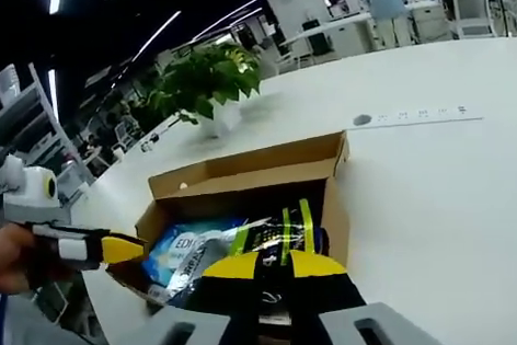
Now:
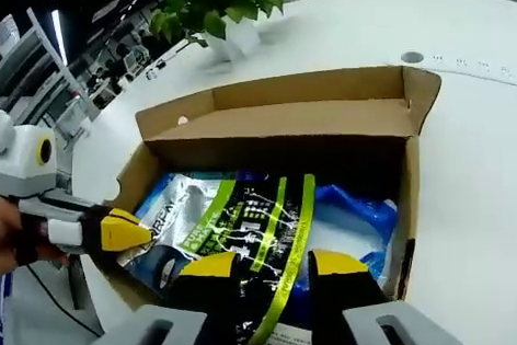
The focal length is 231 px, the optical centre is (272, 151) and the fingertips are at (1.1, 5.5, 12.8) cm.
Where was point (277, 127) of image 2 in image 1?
[251, 185]
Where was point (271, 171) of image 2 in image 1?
[249, 214]
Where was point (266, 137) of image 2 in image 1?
[243, 190]
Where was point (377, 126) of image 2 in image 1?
[310, 176]
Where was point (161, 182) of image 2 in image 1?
[169, 228]
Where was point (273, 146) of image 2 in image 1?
[248, 196]
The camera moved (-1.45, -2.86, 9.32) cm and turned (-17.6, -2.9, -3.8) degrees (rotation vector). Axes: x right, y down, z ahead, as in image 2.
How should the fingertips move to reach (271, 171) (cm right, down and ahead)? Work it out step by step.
Same point in image 1: (249, 214)
Lens distortion: too large to triangulate
Estimated depth ≈ 19.0 cm
Right of the camera = (x - centre x) * depth / focal length = (271 - 272) * 19.0 / 231 = -0.1 cm
Down from the camera = (y - centre y) * depth / focal length = (171 - 151) * 19.0 / 231 = 1.6 cm
From the fingertips = (right, down, depth) - fingertips = (-0.1, 1.6, 19.0) - (1.1, 5.5, 12.8) = (-1.2, -3.9, 6.2) cm
Between the fingers? no
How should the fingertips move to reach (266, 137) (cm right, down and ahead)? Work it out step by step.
Same point in image 1: (243, 190)
Lens distortion: small
Without the rotation = (243, 190) rotated by (17.6, 2.9, 3.8) degrees = (255, 117)
Disparity in y = 117 - 137 = -20 px
Pixels from centre = 117 - 151 = -34 px
Depth = (focal length * move down - pixels from centre * move ahead) / disparity = (231 * (-2.86) - (-34) * 9.32) / (-20) = (-660.66 - (-316.88)) / (-20) = -343.78 / (-20) = 17.2 cm
Right of the camera = (x - centre x) * depth / focal length = (266 - 272) * 17.2 / 231 = -0.4 cm
Down from the camera = (y - centre y) * depth / focal length = (137 - 151) * 17.2 / 231 = -1.0 cm
From the fingertips = (right, down, depth) - fingertips = (-0.4, -1.0, 17.2) - (1.1, 5.5, 12.8) = (-1.5, -6.5, 4.4) cm
Between the fingers? no
